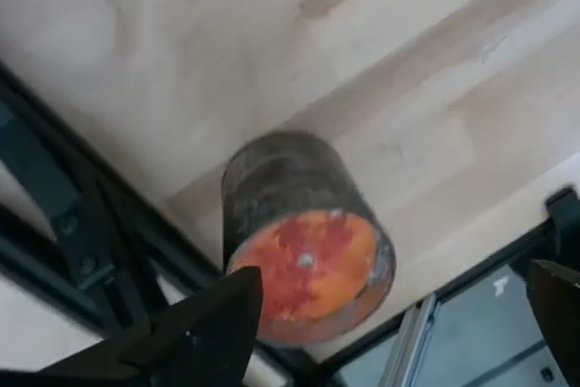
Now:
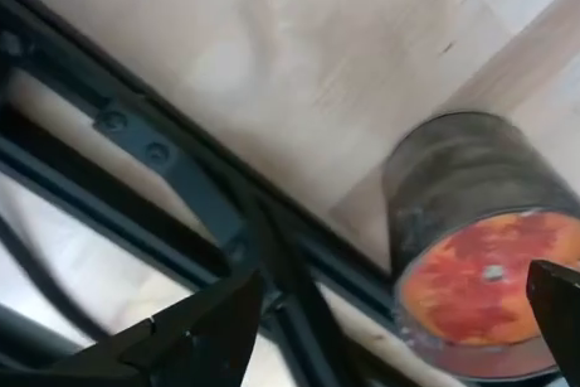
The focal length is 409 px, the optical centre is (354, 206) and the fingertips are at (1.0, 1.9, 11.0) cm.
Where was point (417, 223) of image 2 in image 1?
[251, 212]
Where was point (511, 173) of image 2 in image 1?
[328, 184]
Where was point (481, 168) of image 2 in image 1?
[306, 177]
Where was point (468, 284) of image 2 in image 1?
[286, 267]
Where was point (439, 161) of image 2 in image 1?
[275, 168]
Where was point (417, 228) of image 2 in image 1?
[251, 216]
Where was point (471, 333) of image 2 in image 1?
[283, 308]
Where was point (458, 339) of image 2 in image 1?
[273, 313]
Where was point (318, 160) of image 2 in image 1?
[161, 153]
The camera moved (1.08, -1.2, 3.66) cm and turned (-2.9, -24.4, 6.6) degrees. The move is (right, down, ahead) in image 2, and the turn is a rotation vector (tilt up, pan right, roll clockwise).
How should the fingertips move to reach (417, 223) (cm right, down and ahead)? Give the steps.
Same point in image 1: (251, 212)
Lens distortion: small
Without the rotation = (251, 212) rotated by (2.9, 24.4, -6.6) degrees = (428, 193)
Shift in y = 193 - 223 = -30 px
Pixels from centre = 193 - 206 = -13 px
Depth = (focal length * move down - pixels from centre * move ahead) / shift = (409 * (-1.2) - (-13) * 3.66) / (-30) = (-490.8 - (-47.58)) / (-30) = -443.22 / (-30) = 14.8 cm
Right of the camera = (x - centre x) * depth / focal length = (417 - 354) * 14.8 / 409 = 2.3 cm
Down from the camera = (y - centre y) * depth / focal length = (223 - 206) * 14.8 / 409 = 0.6 cm
From the fingertips = (right, down, depth) - fingertips = (2.3, 0.6, 14.8) - (1.0, 1.9, 11.0) = (1.3, -1.3, 3.8) cm
Would the fingertips close on that exact spot? no
